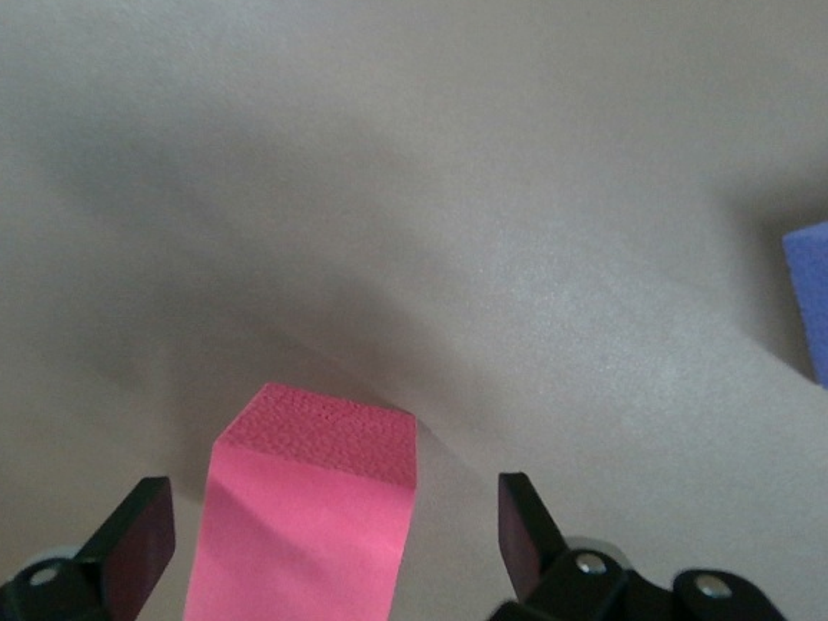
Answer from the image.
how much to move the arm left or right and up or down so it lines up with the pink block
0.6 centimeters to the left and 0.5 centimeters up.
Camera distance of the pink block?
Looks like 15.7 centimeters.
